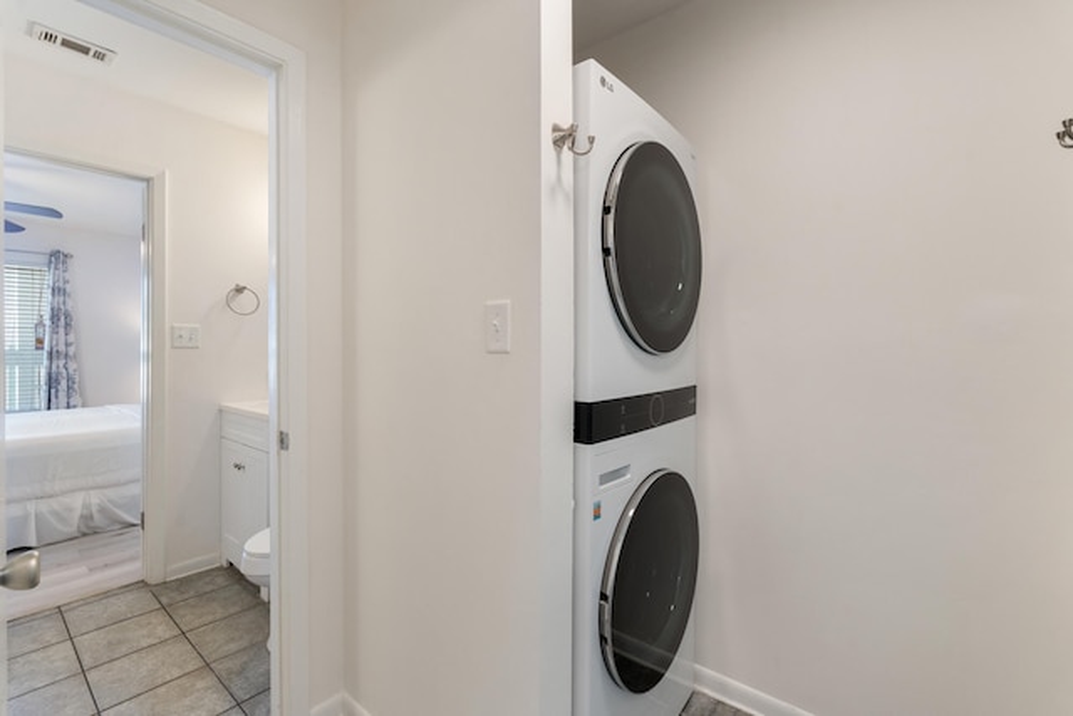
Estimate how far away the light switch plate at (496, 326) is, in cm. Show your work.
Endpoints: (497, 300), (497, 353)
True span ≈ 12.1 cm
Span in pixels = 353 - 300 = 53 px
Focal length ≈ 480 px
Depth = focal length · true span / span in pixels = 480 · 12.1 / 53 = 109.6 cm
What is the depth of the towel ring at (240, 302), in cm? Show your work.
Endpoints: (224, 300), (261, 300)
True span ≈ 20.4 cm
Span in pixels = 261 - 224 = 37 px
Depth = focal length · true span / span in pixels = 480 · 20.4 / 37 = 264.6 cm
